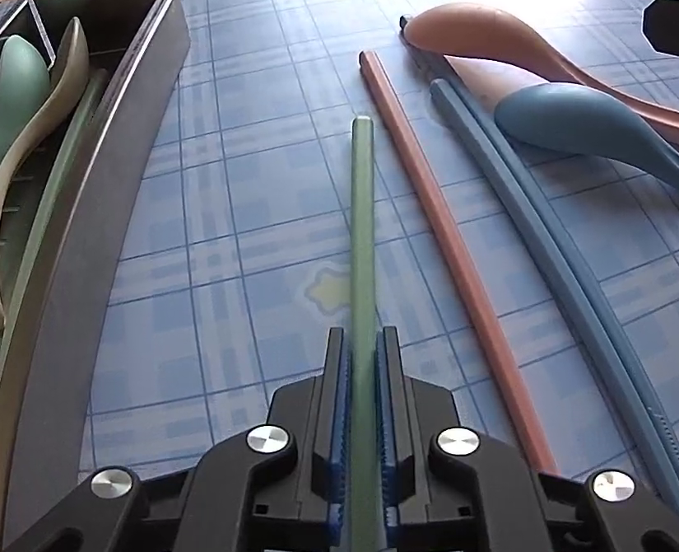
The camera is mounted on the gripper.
The camera sees the spot at pixel (311,5) at a depth of 23.2 centimeters.
From the viewpoint of this photo, the spot at pixel (160,284) is 14.9 centimeters away.
Seen from the camera, the spot at pixel (12,208) lies at a depth of 16.8 centimeters.
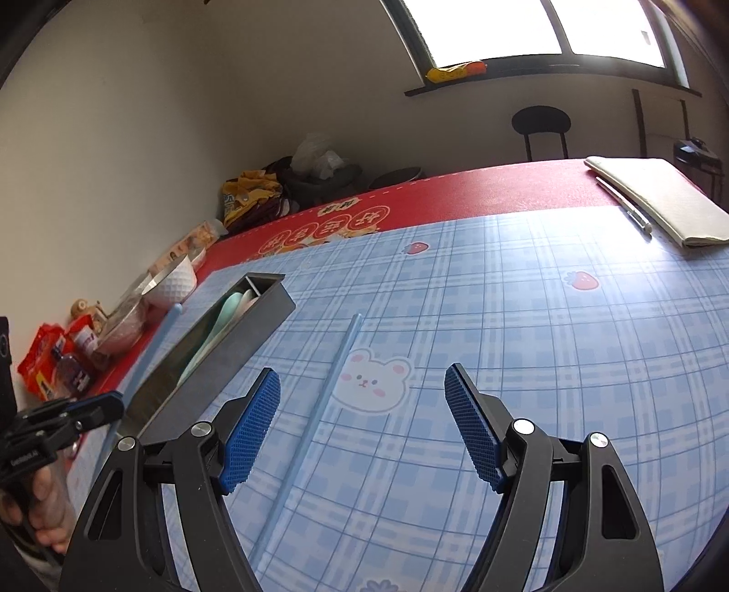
The camera sees the spot at pixel (370,316) at a depth of 24.7 centimeters.
From the viewpoint of this photo, the spot at pixel (379,436) is 15.6 centimeters away.
Seen from the camera, the spot at pixel (387,62) lies at a depth of 83.5 centimeters.
